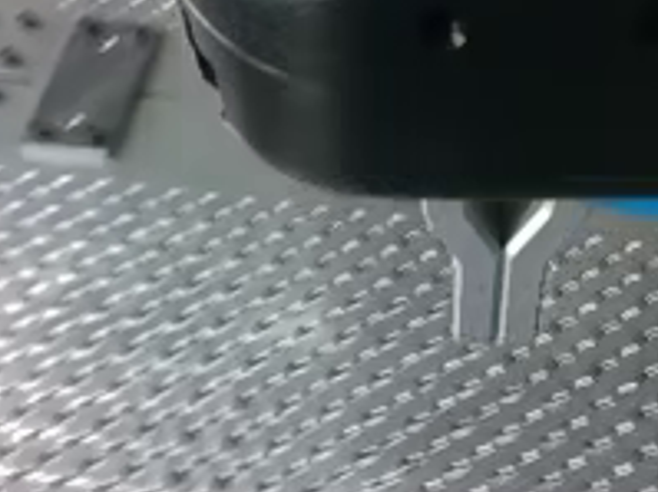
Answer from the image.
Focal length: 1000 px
**Question:** Which one is farther, camera-wise: the spot at pixel column 537, row 358 or the spot at pixel column 137, row 222? Return JSON.
**Answer:** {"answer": "spot at pixel column 137, row 222"}

**Question:** Checking: how far is the spot at pixel column 74, row 298 from the spot at pixel column 100, row 74, in centimeters? Return JSON.
**Answer:** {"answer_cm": 14.8}

**Question:** Length of the straight line joining the spot at pixel column 38, row 226 and the spot at pixel column 130, row 417, in centimeters? Return JSON.
**Answer:** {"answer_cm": 12.7}

**Question:** When you look at this photo, can you tell me which of the two, the spot at pixel column 524, row 351 or the spot at pixel column 100, row 74, is positioned farther away from the camera that took it? Return JSON.
**Answer:** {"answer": "spot at pixel column 100, row 74"}

